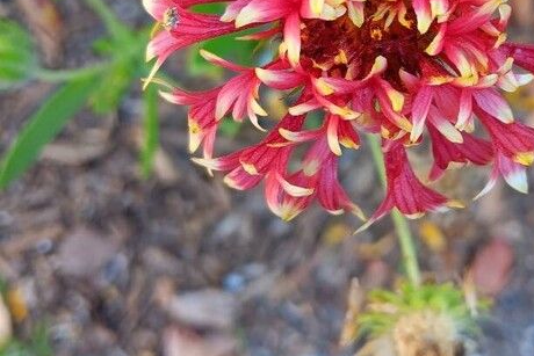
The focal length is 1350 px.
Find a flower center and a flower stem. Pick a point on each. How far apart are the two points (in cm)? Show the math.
Flower center: pixel (373, 30), depth: about 19.9 cm
Flower stem: pixel (397, 218), depth: about 22.7 cm
Offset across the image: about 3.1 cm
Depth offset = 22.7 - 19.9 = 2.8 cm
Total distance = sqrt(offset across the image^2 + depth offset^2) = sqrt(3.1^2 + 2.8^2) = 4.2 cm
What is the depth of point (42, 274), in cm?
29.7
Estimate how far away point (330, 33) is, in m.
0.198
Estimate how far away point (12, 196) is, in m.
0.299
